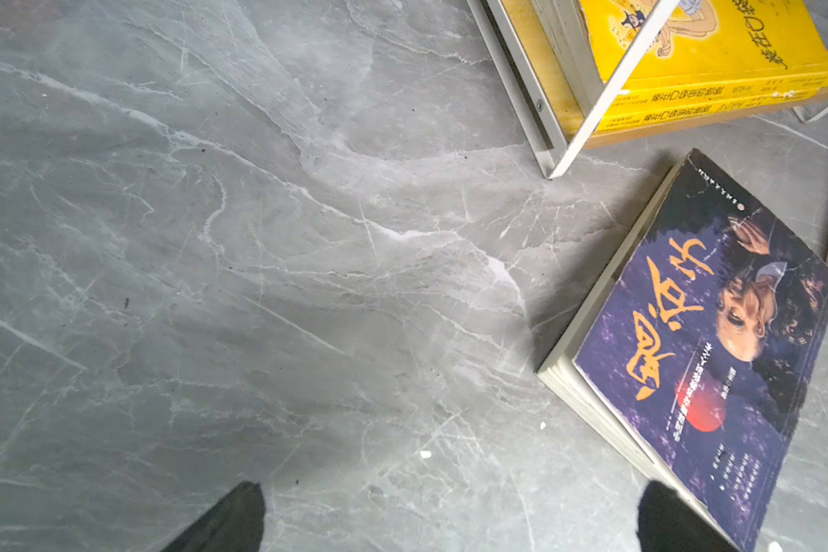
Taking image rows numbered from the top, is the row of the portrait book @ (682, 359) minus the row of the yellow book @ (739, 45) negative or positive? positive
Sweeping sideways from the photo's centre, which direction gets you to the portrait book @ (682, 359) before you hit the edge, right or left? right
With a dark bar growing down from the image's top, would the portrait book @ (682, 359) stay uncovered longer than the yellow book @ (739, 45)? yes
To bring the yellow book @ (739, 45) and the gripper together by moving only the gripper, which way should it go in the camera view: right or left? right
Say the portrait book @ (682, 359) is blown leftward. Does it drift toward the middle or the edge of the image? the middle
